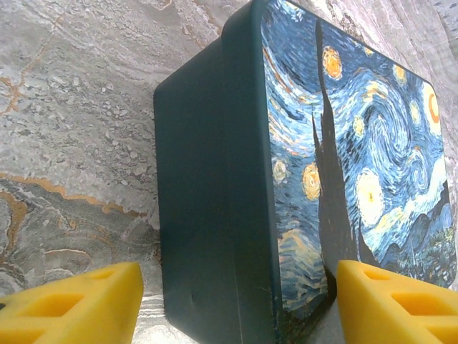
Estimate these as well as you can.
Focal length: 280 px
Operator: how much left or right till im lined up with the dark teal box at pixel (299,146)
(in cm) Tell me briefly.
Robot: Looks like 1.9cm right.
Operator: how far ahead along the gripper direction is the dark teal box at pixel (299,146)
(in cm) Tell me briefly.
Robot: 1.4cm more.
Operator: To aim straight at the dark teal box at pixel (299,146), how far up or down in the end effector's frame should the gripper travel? (in cm) Answer in a sentence.
Robot: Nudge it 4.1cm up.
